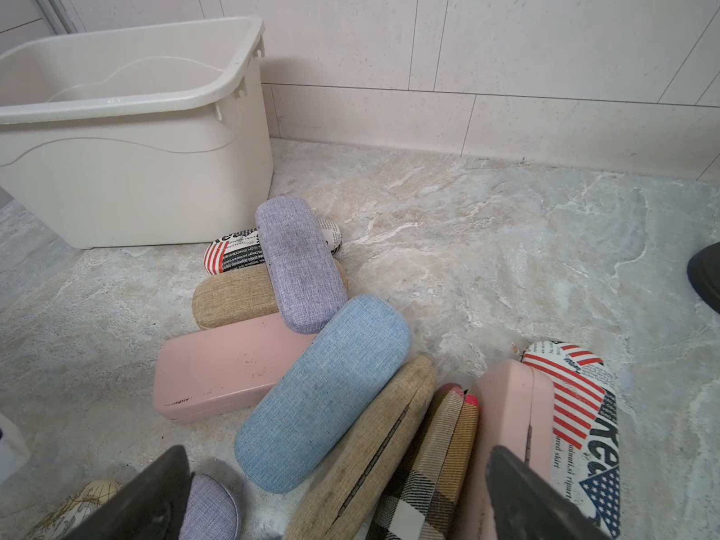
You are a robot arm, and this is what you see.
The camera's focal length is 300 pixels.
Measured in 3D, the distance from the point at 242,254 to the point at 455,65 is 37.9 centimeters.
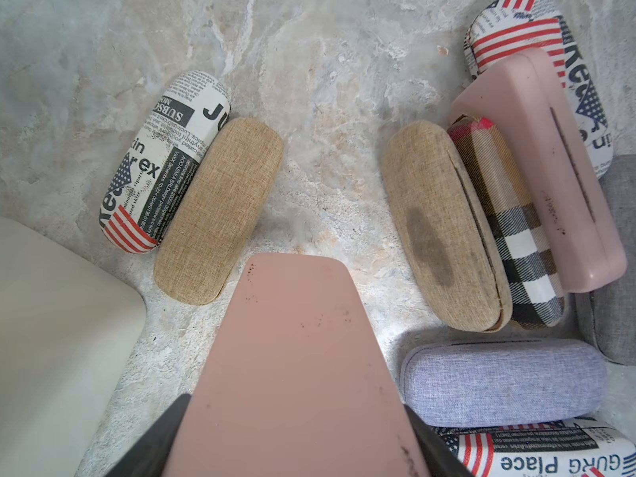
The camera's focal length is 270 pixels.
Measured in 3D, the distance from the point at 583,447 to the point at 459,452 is 9.9 centimeters.
